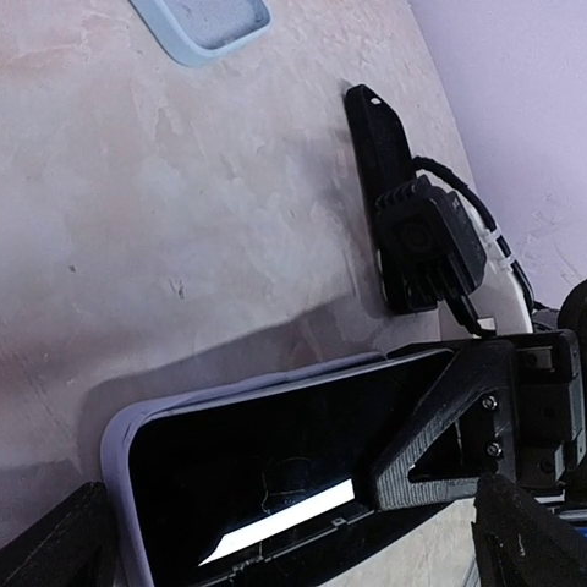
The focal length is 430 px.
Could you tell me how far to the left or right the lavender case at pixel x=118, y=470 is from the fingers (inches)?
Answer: left 1.7 in
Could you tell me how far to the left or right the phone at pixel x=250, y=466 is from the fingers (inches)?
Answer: left 0.5 in
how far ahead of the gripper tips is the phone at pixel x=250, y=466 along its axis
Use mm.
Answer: 19 mm
